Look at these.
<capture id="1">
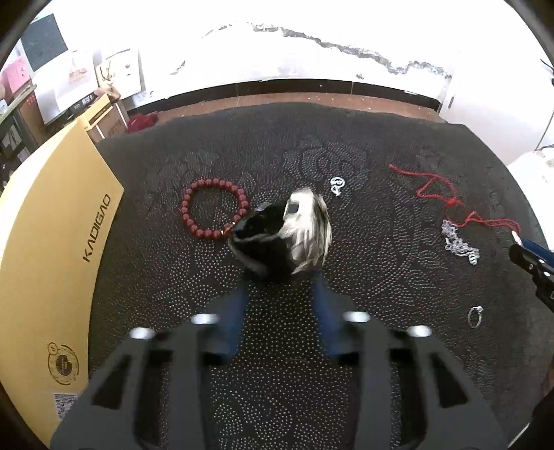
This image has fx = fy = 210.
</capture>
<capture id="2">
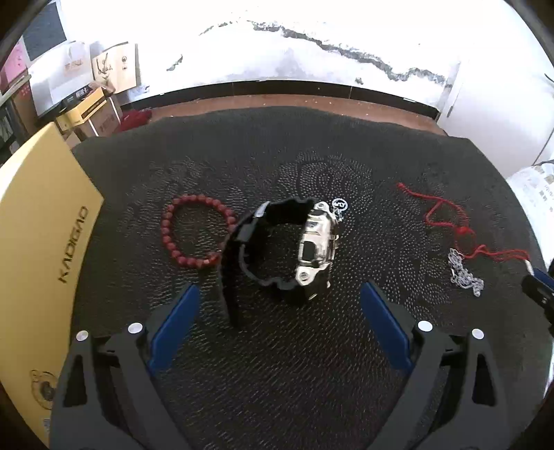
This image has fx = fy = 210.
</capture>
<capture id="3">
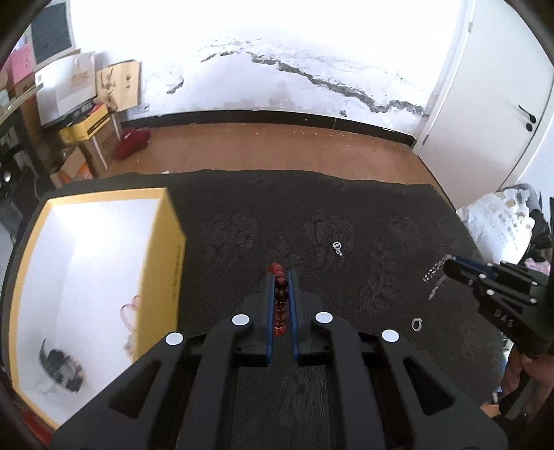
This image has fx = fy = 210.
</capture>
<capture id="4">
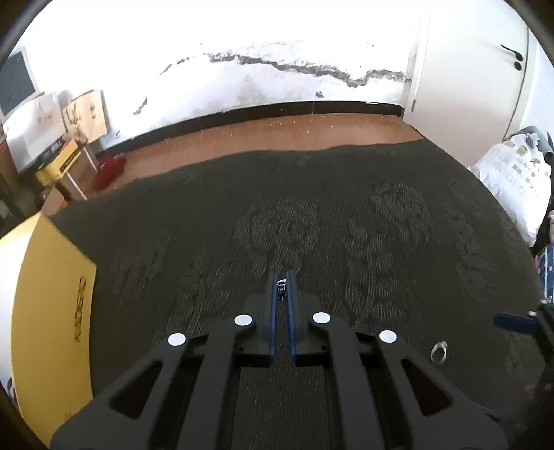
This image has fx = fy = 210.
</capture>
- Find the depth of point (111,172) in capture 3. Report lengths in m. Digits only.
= 0.992
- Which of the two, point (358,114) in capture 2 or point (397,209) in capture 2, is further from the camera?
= point (358,114) in capture 2
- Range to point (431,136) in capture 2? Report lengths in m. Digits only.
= 0.259
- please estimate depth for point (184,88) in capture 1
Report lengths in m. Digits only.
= 1.142
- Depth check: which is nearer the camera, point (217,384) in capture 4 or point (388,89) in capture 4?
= point (217,384) in capture 4
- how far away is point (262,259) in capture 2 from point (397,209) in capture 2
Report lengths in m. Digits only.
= 0.128
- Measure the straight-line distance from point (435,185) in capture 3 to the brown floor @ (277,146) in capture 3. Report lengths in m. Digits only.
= 1.250
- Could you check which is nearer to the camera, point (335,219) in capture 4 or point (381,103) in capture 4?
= point (335,219) in capture 4
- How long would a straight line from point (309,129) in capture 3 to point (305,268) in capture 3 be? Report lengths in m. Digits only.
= 1.384
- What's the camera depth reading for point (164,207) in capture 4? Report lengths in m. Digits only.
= 0.246
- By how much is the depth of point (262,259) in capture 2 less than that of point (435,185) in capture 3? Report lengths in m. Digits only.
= 1.155
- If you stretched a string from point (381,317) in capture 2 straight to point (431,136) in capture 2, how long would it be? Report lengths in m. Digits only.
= 0.329
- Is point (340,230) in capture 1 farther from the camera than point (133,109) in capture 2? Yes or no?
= No
